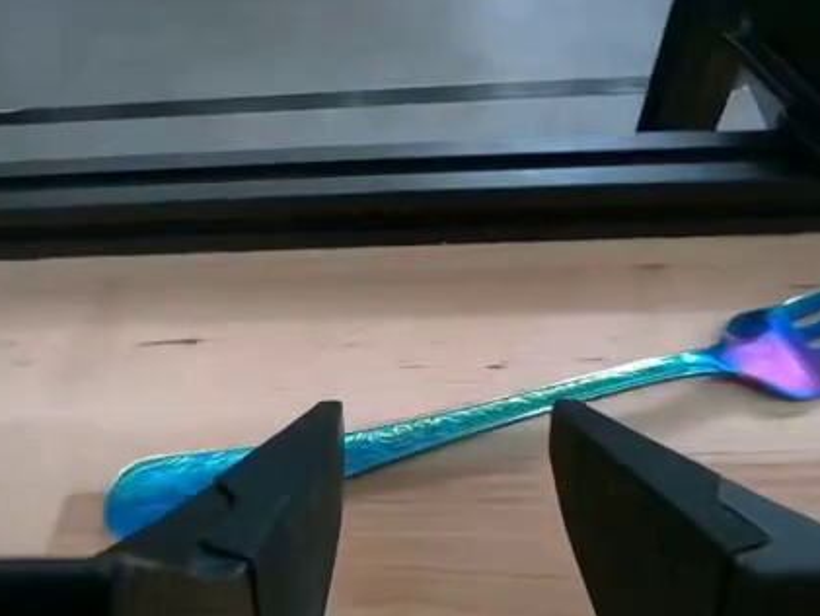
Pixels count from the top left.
How far from the tips of my gripper is the black frame rail at pixel [343, 170]? -> The fingertips are 11.1 centimeters from the black frame rail at pixel [343, 170].
